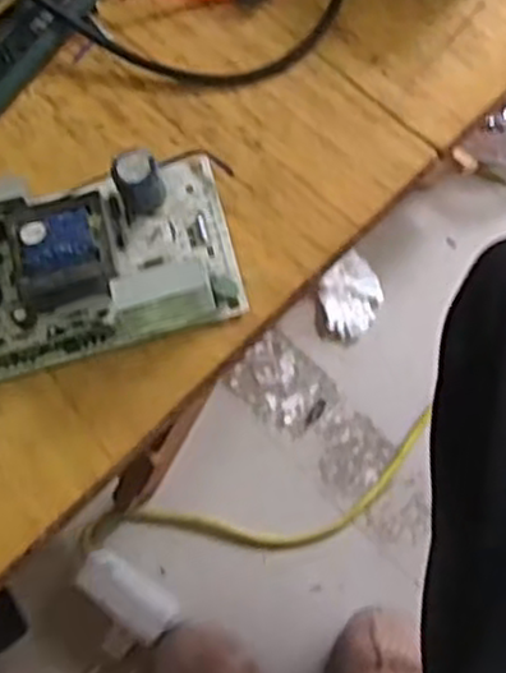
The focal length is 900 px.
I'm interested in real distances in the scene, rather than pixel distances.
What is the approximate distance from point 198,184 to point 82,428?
0.420 feet

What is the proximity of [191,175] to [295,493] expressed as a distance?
0.553m

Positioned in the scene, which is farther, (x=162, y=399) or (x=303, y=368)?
(x=303, y=368)

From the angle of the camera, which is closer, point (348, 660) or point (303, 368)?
point (348, 660)

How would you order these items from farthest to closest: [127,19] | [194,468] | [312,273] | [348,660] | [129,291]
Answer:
[194,468] > [348,660] > [127,19] > [312,273] > [129,291]

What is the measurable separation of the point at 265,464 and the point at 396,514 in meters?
0.140

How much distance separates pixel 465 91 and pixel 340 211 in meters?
0.095

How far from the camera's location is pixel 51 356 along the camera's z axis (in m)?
0.419

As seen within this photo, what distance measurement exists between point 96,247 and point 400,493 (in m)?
0.605

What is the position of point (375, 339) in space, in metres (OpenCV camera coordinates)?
(0.131, 0.001, 0.975)

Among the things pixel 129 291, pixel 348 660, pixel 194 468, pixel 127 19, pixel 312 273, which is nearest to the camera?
pixel 129 291

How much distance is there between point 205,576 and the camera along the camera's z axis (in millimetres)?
924

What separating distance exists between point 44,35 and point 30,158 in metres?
0.068

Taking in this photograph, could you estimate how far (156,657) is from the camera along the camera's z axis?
2.897 feet

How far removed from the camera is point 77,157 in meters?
0.462

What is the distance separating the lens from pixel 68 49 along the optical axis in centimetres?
47.4

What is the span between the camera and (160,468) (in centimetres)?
85.6

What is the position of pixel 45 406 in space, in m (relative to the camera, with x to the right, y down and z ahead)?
(-0.094, 0.030, 0.422)

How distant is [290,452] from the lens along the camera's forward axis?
953 millimetres

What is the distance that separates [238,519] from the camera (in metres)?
0.931

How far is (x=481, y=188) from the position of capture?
1008 mm

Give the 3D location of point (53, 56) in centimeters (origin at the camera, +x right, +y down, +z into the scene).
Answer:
(-10.8, -15.0, 47.2)

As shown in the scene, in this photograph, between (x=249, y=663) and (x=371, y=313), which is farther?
(x=371, y=313)
